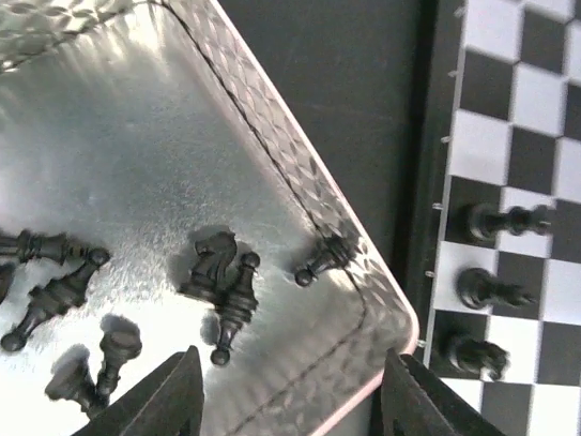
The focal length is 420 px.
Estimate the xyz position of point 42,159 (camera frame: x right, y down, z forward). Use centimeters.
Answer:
(-9.7, -2.3, 16.3)

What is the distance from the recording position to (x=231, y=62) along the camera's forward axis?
0.16m

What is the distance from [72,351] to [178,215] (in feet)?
0.22

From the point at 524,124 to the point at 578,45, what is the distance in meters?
0.06

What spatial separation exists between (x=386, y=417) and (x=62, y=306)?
12.0 centimetres

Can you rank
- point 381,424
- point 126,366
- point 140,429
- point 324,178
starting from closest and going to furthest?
point 140,429 < point 324,178 < point 126,366 < point 381,424

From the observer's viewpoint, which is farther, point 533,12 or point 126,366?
point 533,12

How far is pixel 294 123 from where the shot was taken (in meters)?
0.14

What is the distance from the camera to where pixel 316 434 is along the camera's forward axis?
14.0 cm

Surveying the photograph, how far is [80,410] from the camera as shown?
15.5cm

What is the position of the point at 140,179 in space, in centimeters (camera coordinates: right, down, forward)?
(-6.1, -1.6, 17.2)

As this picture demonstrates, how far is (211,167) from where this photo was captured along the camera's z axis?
0.592ft

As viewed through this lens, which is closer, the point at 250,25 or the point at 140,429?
the point at 140,429

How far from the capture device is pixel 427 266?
0.629 ft

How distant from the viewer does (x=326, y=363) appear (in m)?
0.18

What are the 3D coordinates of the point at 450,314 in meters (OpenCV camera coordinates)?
(0.075, 0.045, 0.194)

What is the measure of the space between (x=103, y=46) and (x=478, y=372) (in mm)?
210

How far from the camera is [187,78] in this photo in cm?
17.9

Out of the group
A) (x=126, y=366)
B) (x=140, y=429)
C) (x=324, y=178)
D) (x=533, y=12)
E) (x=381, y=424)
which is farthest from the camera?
(x=533, y=12)

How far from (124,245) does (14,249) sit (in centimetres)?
3.8

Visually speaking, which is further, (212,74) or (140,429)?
(212,74)

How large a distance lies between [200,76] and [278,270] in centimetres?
9.0

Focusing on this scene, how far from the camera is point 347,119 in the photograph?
20.2 centimetres
